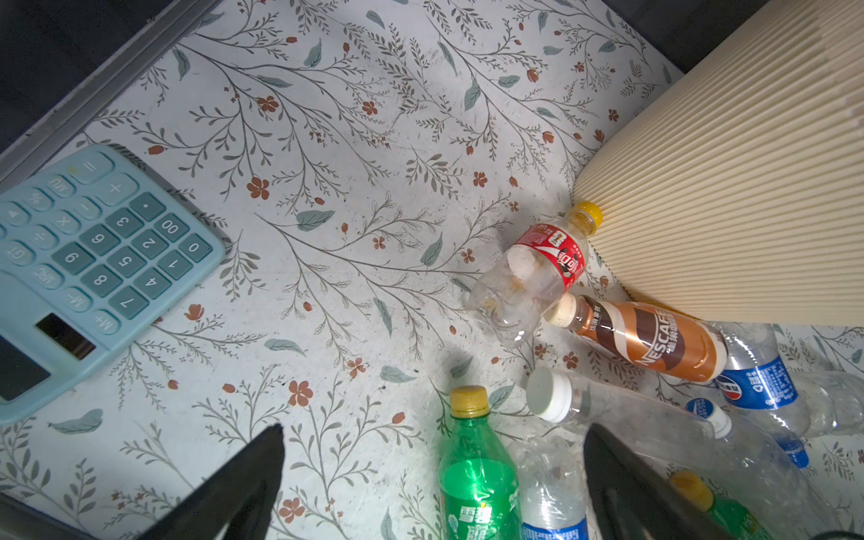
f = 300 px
Prompt: Is the pixel column number of the calculator higher than that of the image's centre column?
Response: no

Prompt: Say the calculator is blown leftward. Does it drift toward the middle or the edge of the image?
Response: the edge

Prompt: Tap the brown-labelled bottle at (664, 342) on its right side, camera view. Does the brown-labelled bottle at (664, 342) end up farther or closer, relative to the yellow cap at (469, 400)?
Response: closer

Prompt: If this shot were displayed mirrored, like a selfie preview, is the yellow cap at (469, 400) on the right or left of the brown-labelled bottle at (664, 342)?
Response: right

